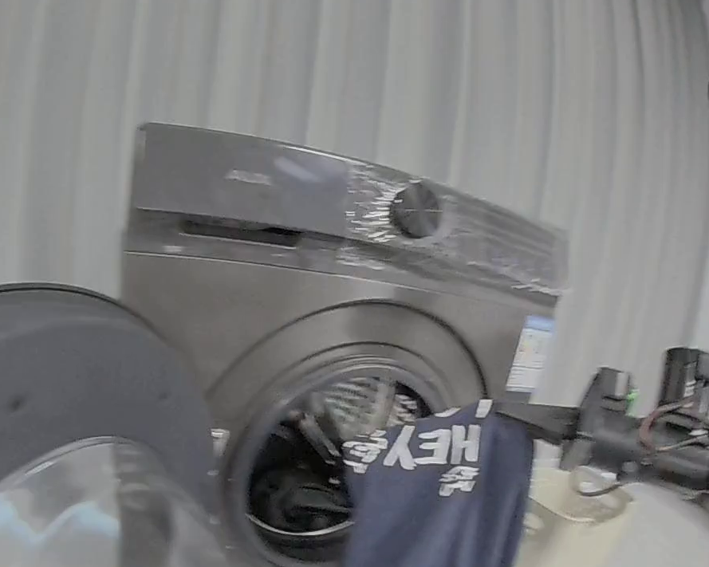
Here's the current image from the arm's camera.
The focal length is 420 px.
Q1. What is the distance between the camera and the surface at [569, 333]?
A1. Roughly 156.0 centimeters

Q2. What is the distance between the camera and the surface at [172, 288]?
A2. Roughly 37.0 centimeters

Q3. What is the distance between the camera and the surface at [231, 272]?
A3. Roughly 39.5 centimeters

Q4. What is the distance between the camera and the surface at [139, 205]?
A4. Roughly 33.6 centimeters

Q5. What is the distance between the camera and the surface at [443, 207]?
A5. Roughly 50.3 centimeters

